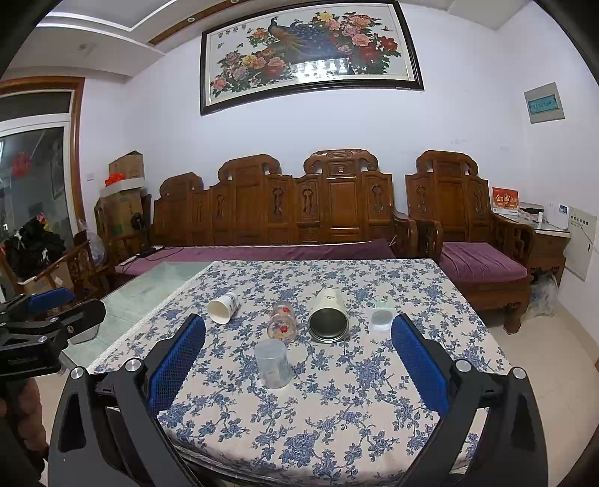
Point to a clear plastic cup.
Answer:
(273, 363)

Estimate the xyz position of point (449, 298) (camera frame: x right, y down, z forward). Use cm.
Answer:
(45.6, 13.7, 58.0)

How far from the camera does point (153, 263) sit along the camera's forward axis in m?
1.455

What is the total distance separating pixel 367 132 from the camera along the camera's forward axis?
143.4 cm

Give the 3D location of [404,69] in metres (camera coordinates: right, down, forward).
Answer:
(0.791, -1.364, 1.181)

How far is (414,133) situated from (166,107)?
223.5cm

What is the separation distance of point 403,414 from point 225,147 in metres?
1.958

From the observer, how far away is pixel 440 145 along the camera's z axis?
1325 mm

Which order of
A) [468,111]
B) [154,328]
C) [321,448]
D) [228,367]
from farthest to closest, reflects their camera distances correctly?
1. [468,111]
2. [154,328]
3. [228,367]
4. [321,448]

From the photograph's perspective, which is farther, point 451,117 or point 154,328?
point 451,117

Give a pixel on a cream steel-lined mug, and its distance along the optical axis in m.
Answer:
(328,317), 0.508 m

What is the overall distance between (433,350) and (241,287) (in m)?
0.754

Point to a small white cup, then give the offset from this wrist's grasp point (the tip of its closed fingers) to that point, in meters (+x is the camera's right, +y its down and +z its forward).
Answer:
(382, 317), offset (0.193, 0.113, 0.365)

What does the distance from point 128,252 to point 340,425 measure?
2.082m

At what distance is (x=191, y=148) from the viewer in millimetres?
1753

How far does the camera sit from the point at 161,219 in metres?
1.927

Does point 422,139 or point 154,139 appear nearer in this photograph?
point 422,139

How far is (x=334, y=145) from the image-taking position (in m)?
1.516

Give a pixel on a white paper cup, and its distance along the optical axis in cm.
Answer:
(224,308), 57.3 cm

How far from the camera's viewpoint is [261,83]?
1452 millimetres

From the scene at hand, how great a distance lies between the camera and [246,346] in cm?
49.1
